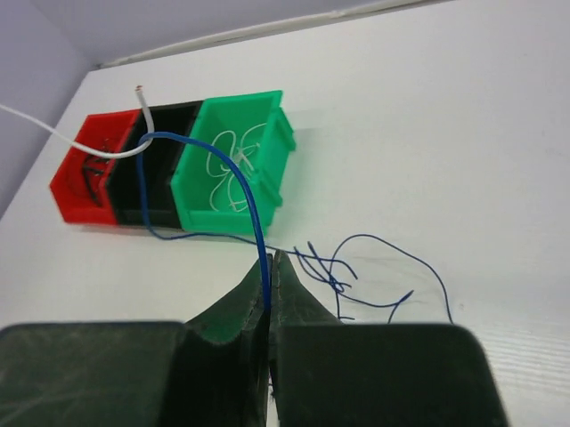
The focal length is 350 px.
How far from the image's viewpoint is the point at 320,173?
46.0 cm

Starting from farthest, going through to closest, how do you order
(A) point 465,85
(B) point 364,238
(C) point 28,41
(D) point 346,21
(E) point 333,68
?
1. (C) point 28,41
2. (D) point 346,21
3. (E) point 333,68
4. (A) point 465,85
5. (B) point 364,238

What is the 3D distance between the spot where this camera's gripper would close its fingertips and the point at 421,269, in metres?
0.26

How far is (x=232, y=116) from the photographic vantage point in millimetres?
489

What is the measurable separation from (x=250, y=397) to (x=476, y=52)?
21.08 inches

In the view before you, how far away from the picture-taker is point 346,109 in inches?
19.44

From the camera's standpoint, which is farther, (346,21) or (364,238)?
(346,21)

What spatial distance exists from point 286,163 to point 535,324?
0.33 meters

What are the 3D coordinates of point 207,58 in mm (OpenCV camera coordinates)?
(-156, -309, 685)

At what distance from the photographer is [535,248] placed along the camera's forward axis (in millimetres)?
331

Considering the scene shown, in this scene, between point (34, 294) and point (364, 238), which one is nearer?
point (364, 238)

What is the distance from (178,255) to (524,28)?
1.781 ft

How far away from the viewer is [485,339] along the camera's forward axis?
31.2 centimetres

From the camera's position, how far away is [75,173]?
55.7cm

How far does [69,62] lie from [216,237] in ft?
2.17

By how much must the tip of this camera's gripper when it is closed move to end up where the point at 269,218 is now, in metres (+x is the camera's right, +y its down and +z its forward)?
(-0.017, -0.016, 0.291)

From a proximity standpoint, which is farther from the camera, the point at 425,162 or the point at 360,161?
the point at 360,161

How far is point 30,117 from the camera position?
72.3cm

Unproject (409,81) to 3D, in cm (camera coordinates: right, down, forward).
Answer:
(16.7, -18.4, 47.8)

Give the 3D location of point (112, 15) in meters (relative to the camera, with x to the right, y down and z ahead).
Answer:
(-0.365, -0.421, 0.730)

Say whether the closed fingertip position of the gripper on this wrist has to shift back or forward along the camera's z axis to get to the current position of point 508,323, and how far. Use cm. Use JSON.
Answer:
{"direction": "forward", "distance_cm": 16.2}

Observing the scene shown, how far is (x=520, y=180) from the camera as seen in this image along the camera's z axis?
14.37 inches

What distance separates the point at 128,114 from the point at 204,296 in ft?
1.03

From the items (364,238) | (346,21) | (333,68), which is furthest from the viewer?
(346,21)

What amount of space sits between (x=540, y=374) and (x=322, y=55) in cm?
50.3

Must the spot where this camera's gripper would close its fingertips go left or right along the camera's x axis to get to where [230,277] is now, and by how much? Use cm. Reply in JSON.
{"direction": "left", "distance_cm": 6.5}

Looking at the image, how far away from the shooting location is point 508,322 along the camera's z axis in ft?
1.02
